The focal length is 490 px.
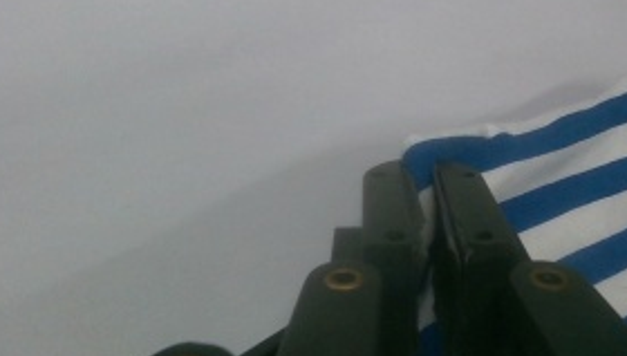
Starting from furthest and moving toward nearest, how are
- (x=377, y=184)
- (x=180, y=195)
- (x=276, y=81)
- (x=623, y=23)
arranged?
(x=623, y=23) → (x=276, y=81) → (x=180, y=195) → (x=377, y=184)

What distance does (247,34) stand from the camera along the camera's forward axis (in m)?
0.16

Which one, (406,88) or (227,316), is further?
(406,88)

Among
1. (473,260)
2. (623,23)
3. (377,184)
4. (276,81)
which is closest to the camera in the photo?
(473,260)

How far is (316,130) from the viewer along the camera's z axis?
0.14 meters

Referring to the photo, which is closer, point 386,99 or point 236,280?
point 236,280

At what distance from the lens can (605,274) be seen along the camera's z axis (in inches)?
5.00

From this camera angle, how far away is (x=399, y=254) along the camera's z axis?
0.257ft

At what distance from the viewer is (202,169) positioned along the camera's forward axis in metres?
0.13

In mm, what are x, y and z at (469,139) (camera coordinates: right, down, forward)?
(48, -12, 144)

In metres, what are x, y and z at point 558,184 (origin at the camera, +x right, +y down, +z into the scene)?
(0.078, 0.002, 0.146)

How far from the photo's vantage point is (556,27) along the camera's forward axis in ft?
0.61

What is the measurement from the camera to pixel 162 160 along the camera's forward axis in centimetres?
12.8

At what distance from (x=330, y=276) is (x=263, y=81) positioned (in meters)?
0.09

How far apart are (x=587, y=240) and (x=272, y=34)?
0.12 m

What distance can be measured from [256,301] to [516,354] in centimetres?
6.3

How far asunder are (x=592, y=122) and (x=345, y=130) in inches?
3.64

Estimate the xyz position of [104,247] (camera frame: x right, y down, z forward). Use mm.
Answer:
(-46, 16, 115)

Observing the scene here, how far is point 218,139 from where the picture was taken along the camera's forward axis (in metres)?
0.13

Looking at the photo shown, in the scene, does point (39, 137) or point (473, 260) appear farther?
point (39, 137)

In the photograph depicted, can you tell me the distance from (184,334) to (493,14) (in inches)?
6.18

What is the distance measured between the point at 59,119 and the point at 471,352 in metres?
0.11

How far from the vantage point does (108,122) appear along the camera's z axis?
5.20 inches
